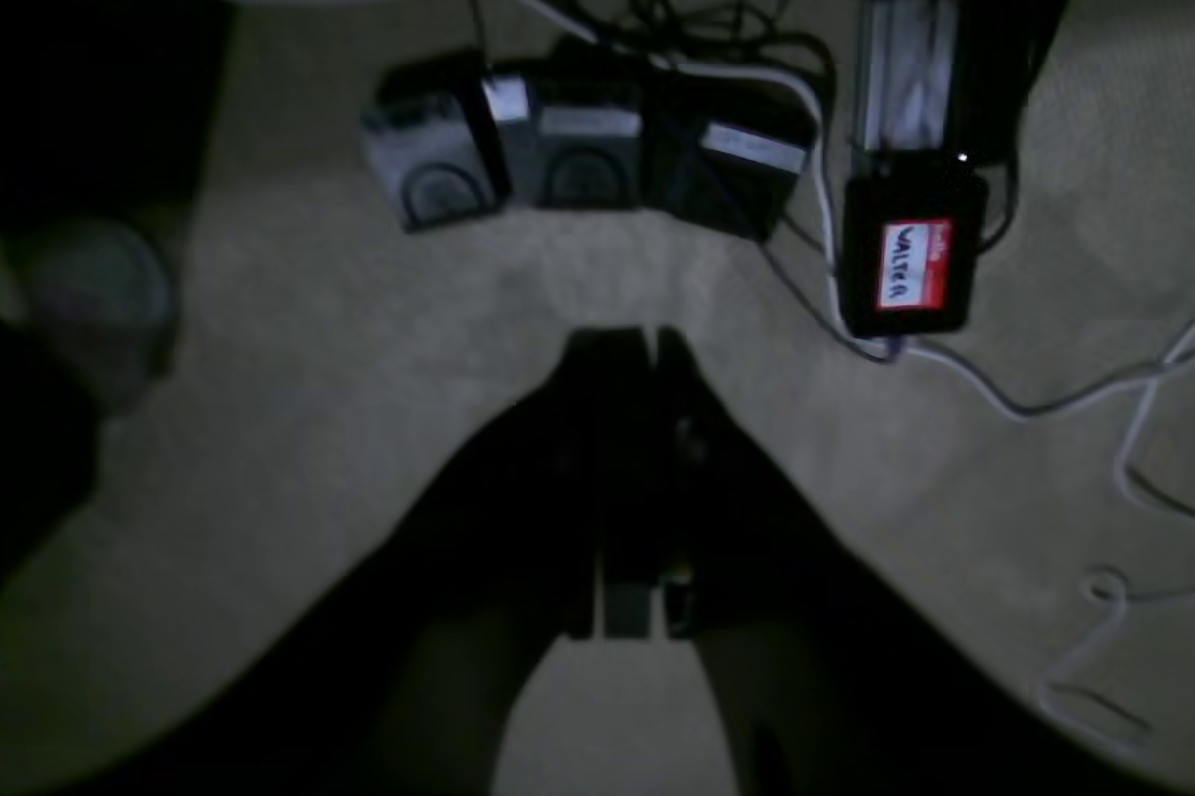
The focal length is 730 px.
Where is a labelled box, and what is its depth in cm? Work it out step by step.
Pixel: (911, 260)
Endpoints: (902, 335), (921, 152)
Span in the image = √((921 − 902)² + (335 − 152)²) = 184 px
Actual span ≈ 15.3 cm
Depth = focal length × actual span / span in the image = 730 × 15.3 / 184 = 60.7 cm
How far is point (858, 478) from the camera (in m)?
0.837
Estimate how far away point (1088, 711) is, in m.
1.026
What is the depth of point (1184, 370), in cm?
76.0
